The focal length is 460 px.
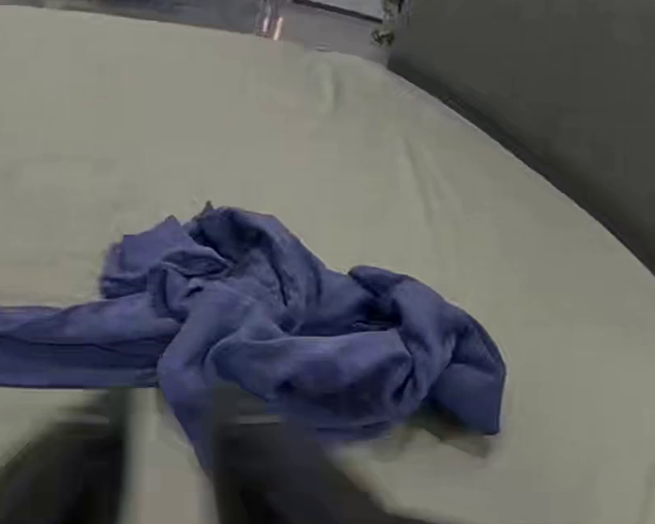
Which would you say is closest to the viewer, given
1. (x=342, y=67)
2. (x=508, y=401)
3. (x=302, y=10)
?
(x=508, y=401)

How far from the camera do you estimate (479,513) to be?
30.9 centimetres

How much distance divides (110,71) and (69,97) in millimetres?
162

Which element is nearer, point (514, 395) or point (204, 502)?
point (204, 502)

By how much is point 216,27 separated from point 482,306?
13.355 ft

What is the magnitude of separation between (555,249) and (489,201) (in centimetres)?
14.0

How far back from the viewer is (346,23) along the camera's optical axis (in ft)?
21.54

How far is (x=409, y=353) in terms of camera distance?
0.31 metres

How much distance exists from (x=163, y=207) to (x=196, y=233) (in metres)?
0.11

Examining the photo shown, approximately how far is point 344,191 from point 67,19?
898 millimetres

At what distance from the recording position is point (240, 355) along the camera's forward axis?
24.6cm

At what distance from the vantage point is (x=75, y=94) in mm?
585

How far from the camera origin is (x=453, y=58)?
4.152ft

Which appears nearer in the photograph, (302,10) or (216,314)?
(216,314)

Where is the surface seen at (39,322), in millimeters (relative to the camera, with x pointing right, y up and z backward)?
(-187, -47, -266)

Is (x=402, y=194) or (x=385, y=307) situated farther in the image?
(x=402, y=194)

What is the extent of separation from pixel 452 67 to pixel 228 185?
3.307 ft

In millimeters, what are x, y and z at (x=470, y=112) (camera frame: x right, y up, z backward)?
(414, 386, -1234)

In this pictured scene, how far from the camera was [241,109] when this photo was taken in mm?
740

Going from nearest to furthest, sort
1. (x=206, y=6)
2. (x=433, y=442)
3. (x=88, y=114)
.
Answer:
1. (x=433, y=442)
2. (x=88, y=114)
3. (x=206, y=6)

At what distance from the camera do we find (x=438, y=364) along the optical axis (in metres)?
0.32

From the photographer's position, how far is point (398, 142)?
867 millimetres

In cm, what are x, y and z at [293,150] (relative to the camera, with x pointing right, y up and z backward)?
(-4.6, 16.2, -67.1)
